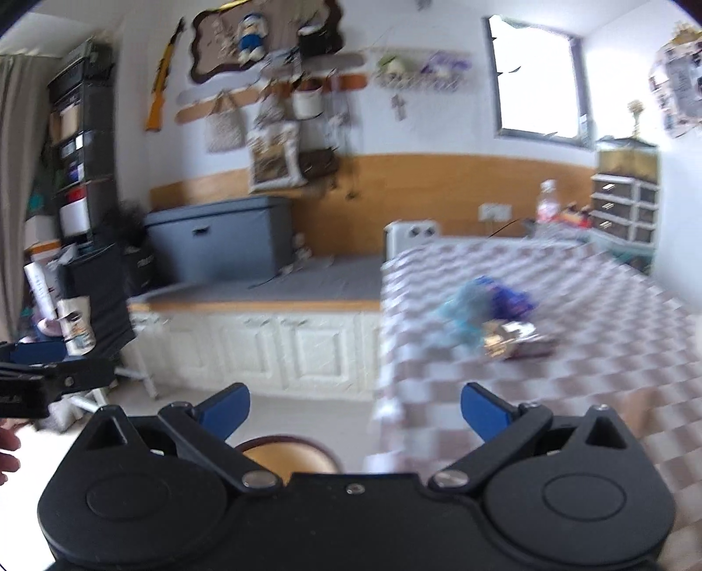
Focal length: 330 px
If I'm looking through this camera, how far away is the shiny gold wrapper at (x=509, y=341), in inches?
14.6 in.
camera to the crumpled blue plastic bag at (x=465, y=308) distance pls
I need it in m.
0.424 m.
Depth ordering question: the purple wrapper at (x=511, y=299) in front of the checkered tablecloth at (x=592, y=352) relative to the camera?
No.
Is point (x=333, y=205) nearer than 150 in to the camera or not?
Yes.
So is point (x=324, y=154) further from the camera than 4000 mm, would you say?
No.
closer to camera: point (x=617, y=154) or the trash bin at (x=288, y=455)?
The trash bin at (x=288, y=455).
